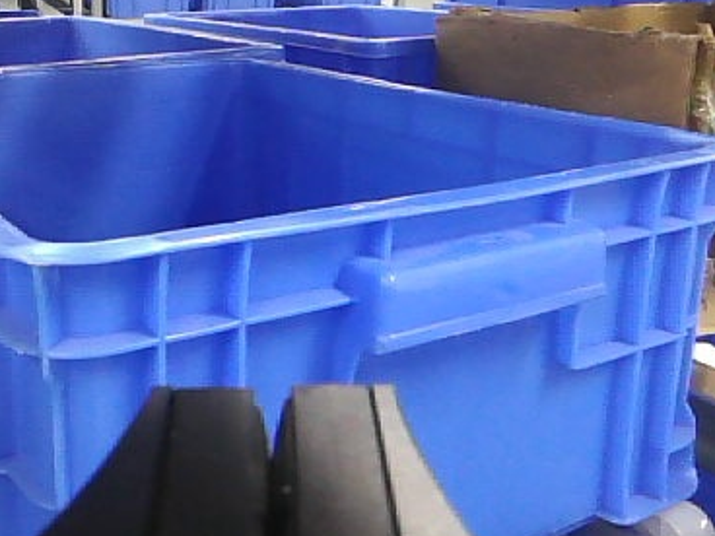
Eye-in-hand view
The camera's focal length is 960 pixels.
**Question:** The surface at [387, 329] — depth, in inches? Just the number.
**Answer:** 11.9

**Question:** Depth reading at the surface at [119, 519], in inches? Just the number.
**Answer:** 3.3

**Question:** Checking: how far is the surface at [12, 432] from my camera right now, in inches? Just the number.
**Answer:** 11.0

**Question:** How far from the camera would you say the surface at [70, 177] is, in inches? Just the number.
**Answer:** 25.5

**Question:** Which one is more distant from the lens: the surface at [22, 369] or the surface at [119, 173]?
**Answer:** surface at [119, 173]

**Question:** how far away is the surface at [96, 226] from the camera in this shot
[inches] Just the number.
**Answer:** 26.5

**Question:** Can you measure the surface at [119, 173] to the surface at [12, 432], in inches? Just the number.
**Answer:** 16.3

